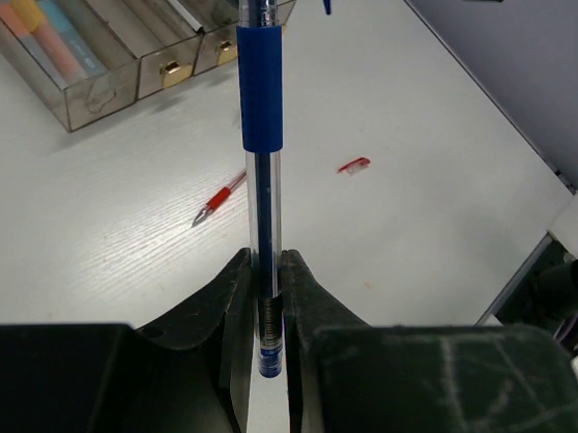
(1) Report the depth value at the red pen. I need it in inches.
Solution: 16.7
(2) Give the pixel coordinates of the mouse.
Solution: No mouse visible
(3) Where in the image do you see the blue grip, and how far from the camera (in inches)?
Solution: (262, 94), 3.6 in
(4) How far back from the lens is the red cap? I need it in inches.
Solution: 20.5
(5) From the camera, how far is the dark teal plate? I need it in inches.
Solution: Not found
(6) Quick one: depth of pixel (254, 147)? I need it in inches.
Solution: 3.9
